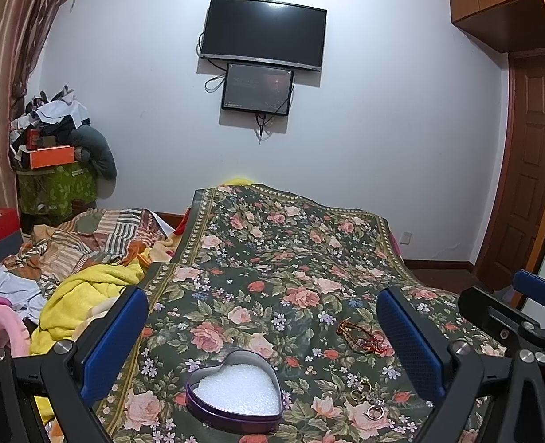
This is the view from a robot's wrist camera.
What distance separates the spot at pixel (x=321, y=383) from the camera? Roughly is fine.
0.29 m
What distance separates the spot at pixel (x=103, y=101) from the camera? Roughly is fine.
1.44 m
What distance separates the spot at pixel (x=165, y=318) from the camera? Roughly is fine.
0.36 m
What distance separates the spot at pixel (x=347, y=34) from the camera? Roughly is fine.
1.41 m
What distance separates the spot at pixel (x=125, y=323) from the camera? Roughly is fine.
0.09 m
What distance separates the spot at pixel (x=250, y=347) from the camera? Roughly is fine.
0.33 m
